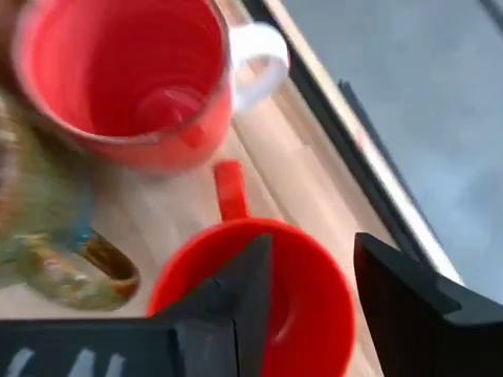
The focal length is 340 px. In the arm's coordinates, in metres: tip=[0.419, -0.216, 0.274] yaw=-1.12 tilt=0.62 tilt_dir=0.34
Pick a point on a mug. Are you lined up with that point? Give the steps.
Mug: at (17, 187)
Where the gripper would land, going straight down: (275, 268)
Error right in the image ≈ -0.108 m
Error up in the image ≈ 0.021 m
Image right, in the arm's axes = (cos(yaw), sin(yaw)) = (cos(-1.12), sin(-1.12)) = (0.436, -0.900)
Image up, in the arm's axes = (-sin(yaw), cos(yaw)) = (0.900, 0.436)
Move = error right × image right + error up × image up = -0.108 × (0.436, -0.900) + 0.021 × (0.900, 0.436) = (-0.028, 0.106) m
Goal = tip + move = (0.419, -0.216) + (-0.028, 0.106) = (0.391, -0.110) m
Length of the move = √((-0.028)² + 0.106²) = 0.110 m
Lined up (within 0.02 m)? 0.110 ≥ 0.02, so no
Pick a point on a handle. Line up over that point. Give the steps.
Handle: at (256, 40)
Where the gripper would land, going straight down: (275, 268)
Error right in the image ≈ -0.023 m
Error up in the image ≈ 0.101 m
Image right, in the arm's axes = (cos(yaw), sin(yaw)) = (cos(-1.12), sin(-1.12)) = (0.436, -0.900)
Image up, in the arm's axes = (-sin(yaw), cos(yaw)) = (0.900, 0.436)
Move = error right × image right + error up × image up = -0.023 × (0.436, -0.900) + 0.101 × (0.900, 0.436) = (0.081, 0.065) m
Goal = tip + move = (0.419, -0.216) + (0.081, 0.065) = (0.500, -0.151) m
Length of the move = √(0.081² + 0.065²) = 0.104 m
Lined up before the move (within 0.02 m)? 0.104 ≥ 0.02, so no
